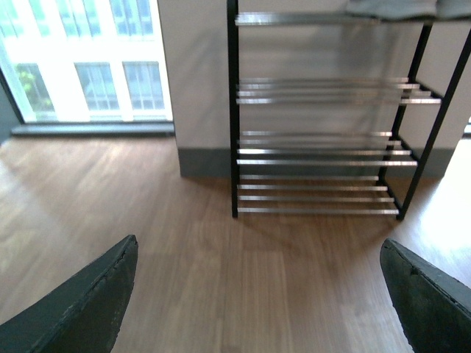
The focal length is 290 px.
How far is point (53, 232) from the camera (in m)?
0.84
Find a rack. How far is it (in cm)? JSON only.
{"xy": [385, 148], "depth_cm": 99.2}
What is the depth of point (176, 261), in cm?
74.4
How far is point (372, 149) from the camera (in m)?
1.00
